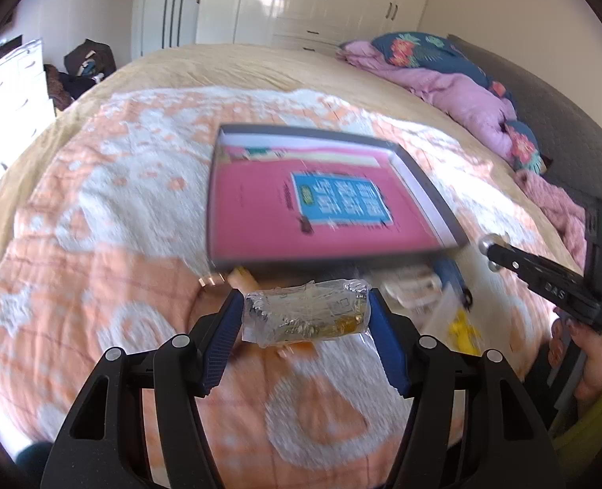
In this image, the depth of the spot at pixel (492, 155) is roughly 74.2 cm.
The distance between the lens and the spot at pixel (188, 236) is 22.7 cm.
The photo places the spot at pixel (276, 143) at a depth of 34.8 cm.
The spot at pixel (276, 143) lies at a distance from the spot at pixel (484, 146) of about 101.4 cm.
The distance of the spot at pixel (395, 219) from the spot at pixel (492, 155) is about 87.6 cm.
From the lens, the spot at pixel (484, 146) is about 80.2 cm away.
The distance separating the spot at pixel (188, 236) and the spot at pixel (262, 52) is roughly 129.0 cm.
